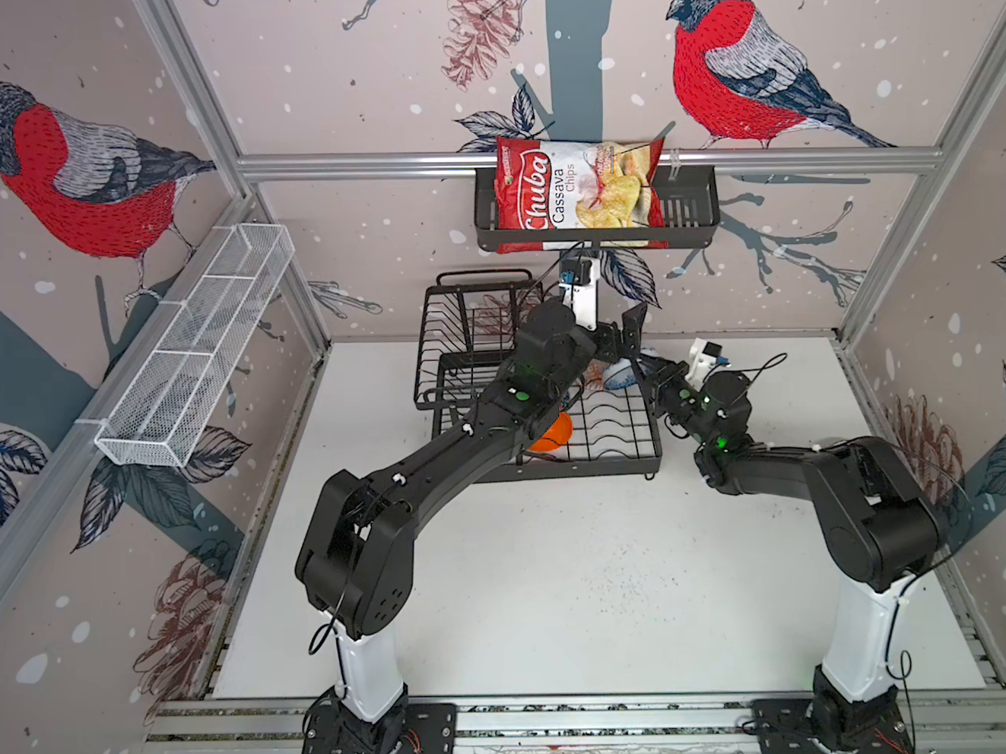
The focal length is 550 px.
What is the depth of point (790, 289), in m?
1.211
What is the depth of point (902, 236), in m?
1.072
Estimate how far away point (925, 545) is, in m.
0.534
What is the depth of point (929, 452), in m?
1.016
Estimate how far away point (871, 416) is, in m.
1.150
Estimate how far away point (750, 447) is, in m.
0.755
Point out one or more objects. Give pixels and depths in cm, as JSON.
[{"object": "red cassava chips bag", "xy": [541, 184], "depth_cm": 90.5}]
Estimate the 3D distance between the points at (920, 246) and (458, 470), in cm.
96.5
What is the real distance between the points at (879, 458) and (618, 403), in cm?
57.3
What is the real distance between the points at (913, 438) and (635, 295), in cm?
61.8
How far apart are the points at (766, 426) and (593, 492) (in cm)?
37.8
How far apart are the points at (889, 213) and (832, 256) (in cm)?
12.2
